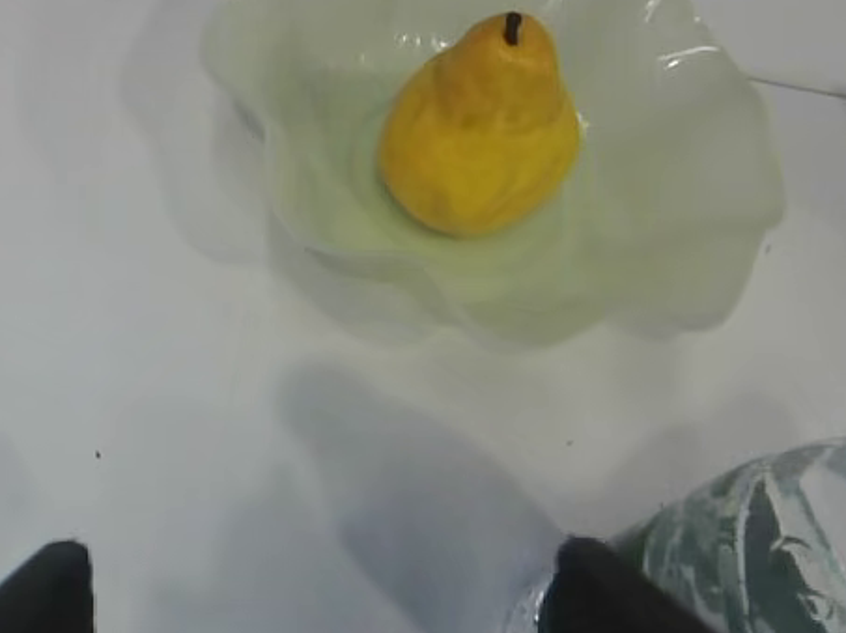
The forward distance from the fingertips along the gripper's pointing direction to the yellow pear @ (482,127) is 22.1 centimeters.
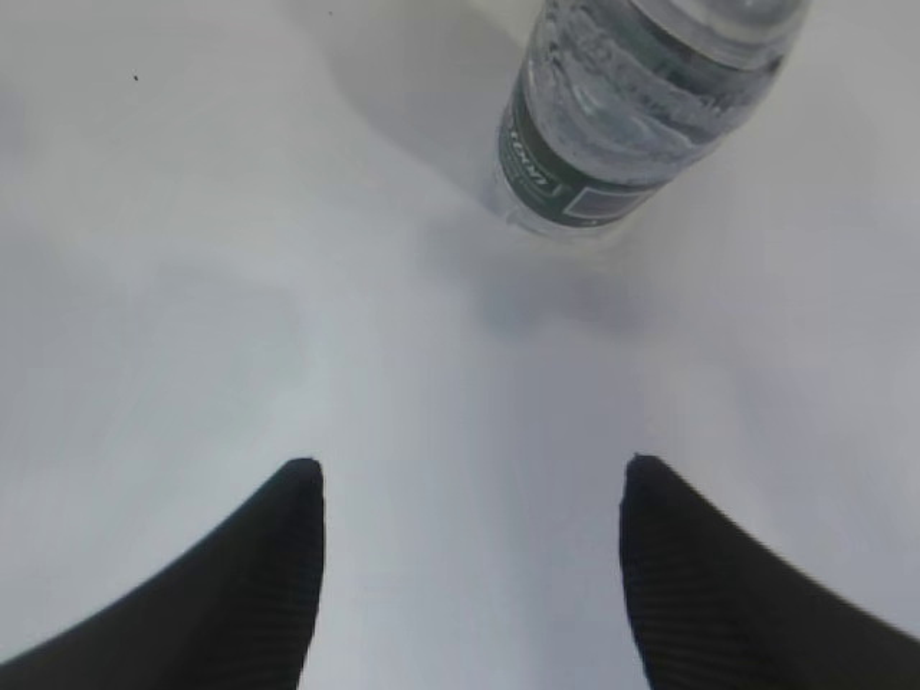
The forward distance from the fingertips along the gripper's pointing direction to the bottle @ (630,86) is 6.1 centimeters.
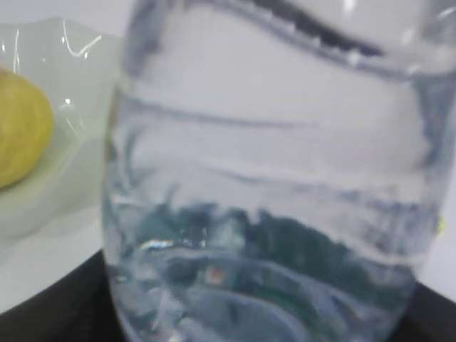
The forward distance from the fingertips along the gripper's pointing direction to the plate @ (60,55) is 19.0 centimeters.
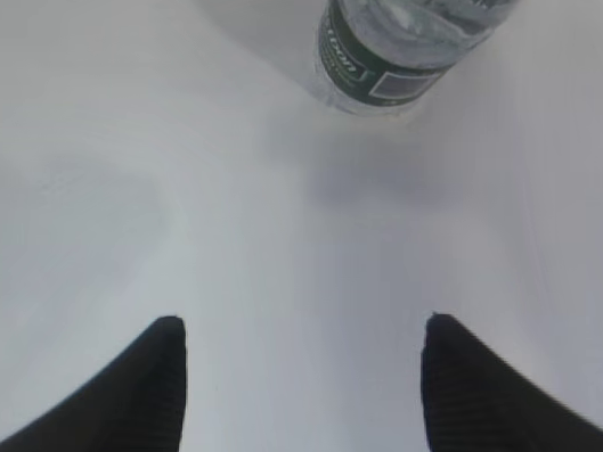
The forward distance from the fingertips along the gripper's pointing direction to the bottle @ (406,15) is 7.7 centimeters.
